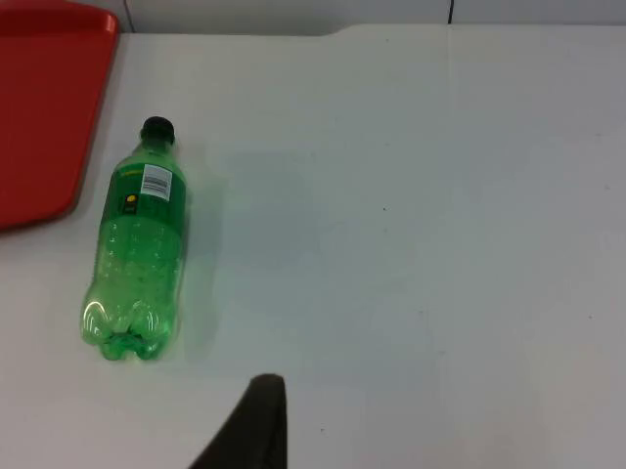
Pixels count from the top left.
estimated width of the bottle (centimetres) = 6.2
